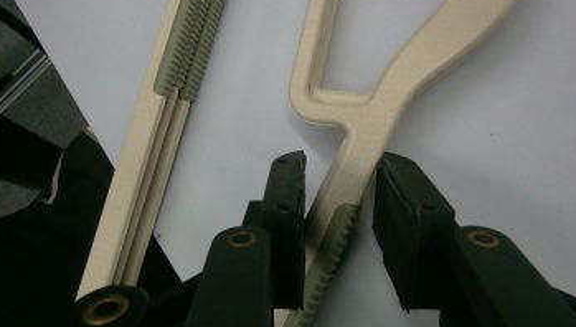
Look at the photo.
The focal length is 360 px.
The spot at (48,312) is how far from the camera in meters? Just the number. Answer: 0.206
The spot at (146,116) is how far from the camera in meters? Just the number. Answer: 0.129
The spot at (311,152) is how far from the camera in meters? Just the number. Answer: 0.106
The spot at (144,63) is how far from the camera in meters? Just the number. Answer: 0.156
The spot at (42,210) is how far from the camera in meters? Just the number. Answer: 0.265
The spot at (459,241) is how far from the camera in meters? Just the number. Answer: 0.065
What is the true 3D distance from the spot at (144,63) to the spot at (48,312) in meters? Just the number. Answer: 0.152
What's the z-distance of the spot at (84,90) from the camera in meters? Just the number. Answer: 0.163
